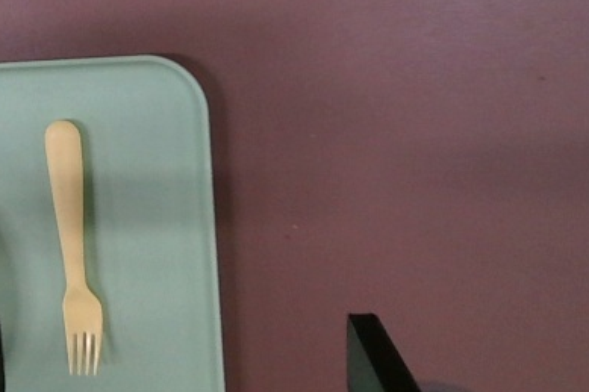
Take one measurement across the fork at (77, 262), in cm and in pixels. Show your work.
True span ~ 16.4 cm
Edges: (62, 122), (89, 373)
Span in the image = sqrt((89 - 62)**2 + (373 - 122)**2) = 252 px
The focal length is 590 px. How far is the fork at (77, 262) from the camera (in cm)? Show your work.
Depth = focal length * true span / span in the image = 590 * 16.4 / 252 = 38.4 cm
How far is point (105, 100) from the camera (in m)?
0.345
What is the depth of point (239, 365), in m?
0.363
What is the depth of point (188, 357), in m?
0.363
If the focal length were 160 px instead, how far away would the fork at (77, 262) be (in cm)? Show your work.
Depth = focal length * true span / span in the image = 160 * 16.4 / 252 = 10.4 cm
